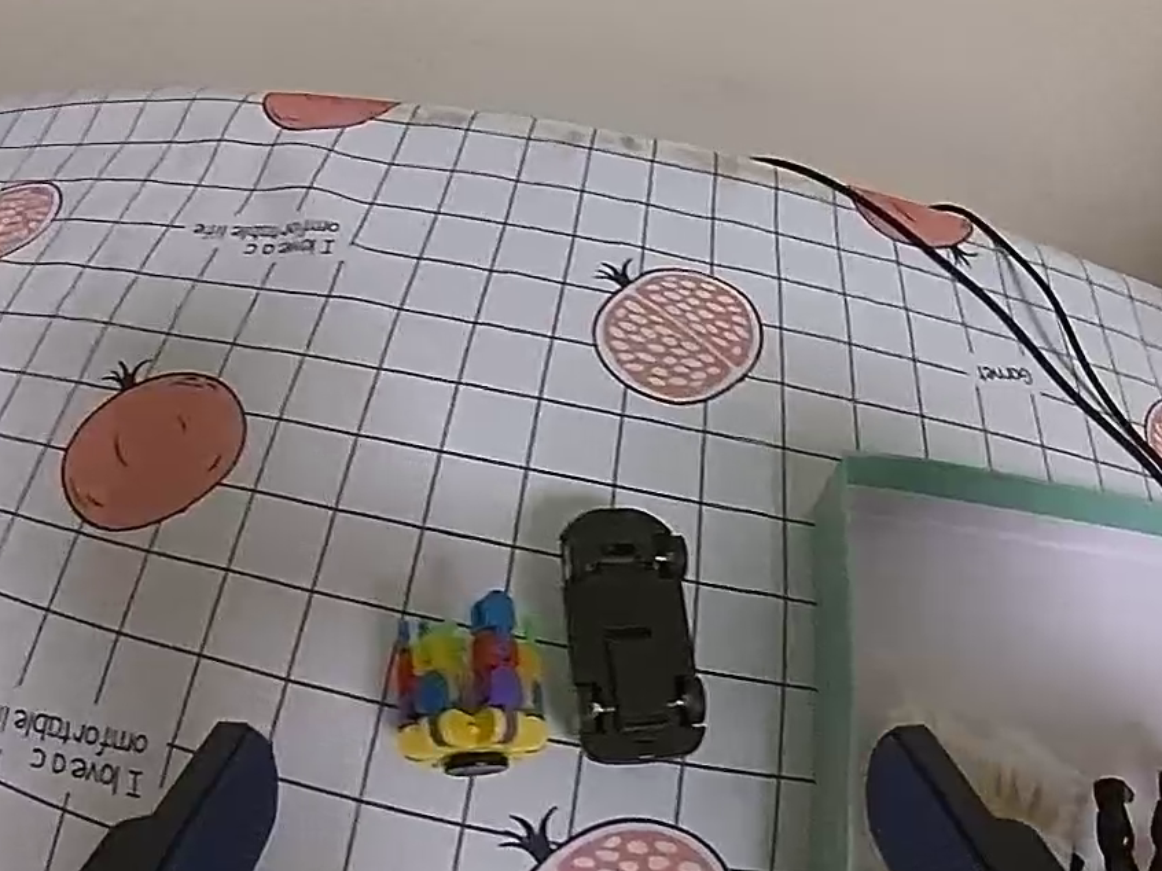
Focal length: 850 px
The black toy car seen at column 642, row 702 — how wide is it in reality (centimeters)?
Looks like 3.3 centimeters.

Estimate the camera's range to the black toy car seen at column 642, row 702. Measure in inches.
The depth is 8.4 inches.

